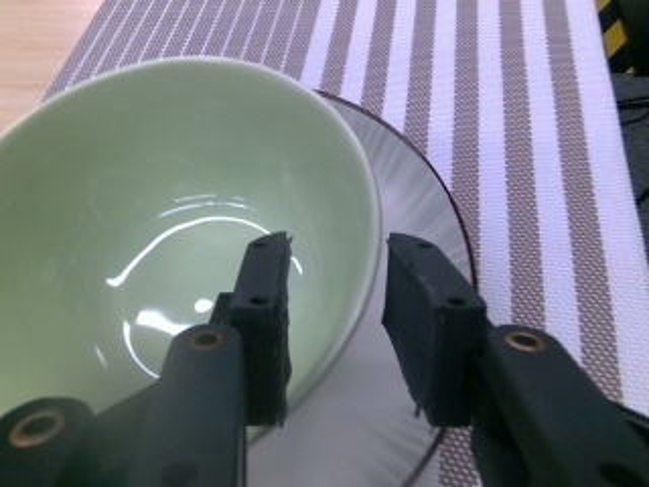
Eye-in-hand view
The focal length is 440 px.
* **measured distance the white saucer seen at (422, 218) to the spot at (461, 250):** 21 millimetres
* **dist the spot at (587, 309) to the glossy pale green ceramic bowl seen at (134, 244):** 171 millimetres
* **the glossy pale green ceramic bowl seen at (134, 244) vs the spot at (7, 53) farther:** the spot at (7, 53)
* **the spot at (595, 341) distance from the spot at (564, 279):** 24 millimetres
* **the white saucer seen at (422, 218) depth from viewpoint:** 161 millimetres
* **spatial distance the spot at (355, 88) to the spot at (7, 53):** 230 millimetres
